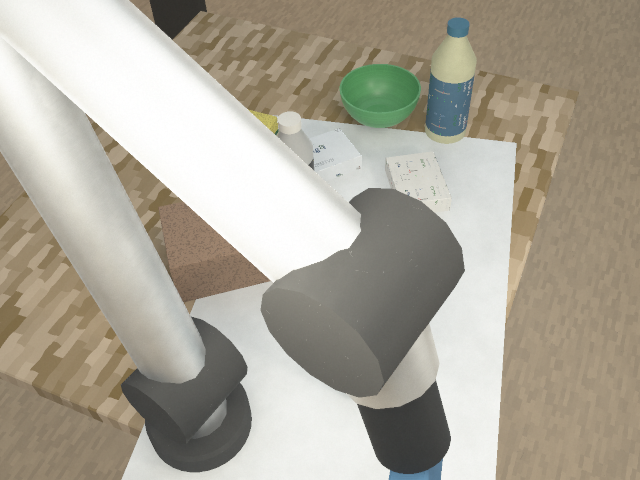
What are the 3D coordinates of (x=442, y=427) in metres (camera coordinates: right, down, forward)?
(0.084, 0.128, 0.485)

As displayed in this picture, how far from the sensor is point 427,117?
3.587 feet

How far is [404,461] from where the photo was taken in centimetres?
48.3

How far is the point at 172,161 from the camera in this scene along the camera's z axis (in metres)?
0.398

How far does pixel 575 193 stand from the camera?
2182 mm

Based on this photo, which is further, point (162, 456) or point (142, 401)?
point (162, 456)

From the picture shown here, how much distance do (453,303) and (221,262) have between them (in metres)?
0.298

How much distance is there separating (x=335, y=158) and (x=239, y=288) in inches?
10.04

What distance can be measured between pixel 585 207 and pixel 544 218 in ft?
0.452

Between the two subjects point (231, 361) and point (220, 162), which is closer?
point (220, 162)

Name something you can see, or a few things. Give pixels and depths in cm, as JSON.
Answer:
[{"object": "bottle", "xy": [451, 85], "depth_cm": 101.8}, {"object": "box", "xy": [419, 179], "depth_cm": 101.3}]

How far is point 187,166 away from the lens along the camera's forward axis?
39.6cm

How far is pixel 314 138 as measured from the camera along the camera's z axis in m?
1.080

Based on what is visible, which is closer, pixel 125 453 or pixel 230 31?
pixel 230 31

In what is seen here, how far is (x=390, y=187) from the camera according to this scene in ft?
3.419

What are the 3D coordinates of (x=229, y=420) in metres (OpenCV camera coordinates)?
(-0.098, 0.196, 0.768)

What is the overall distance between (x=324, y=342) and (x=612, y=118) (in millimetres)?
2284

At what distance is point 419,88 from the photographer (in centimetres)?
110.4
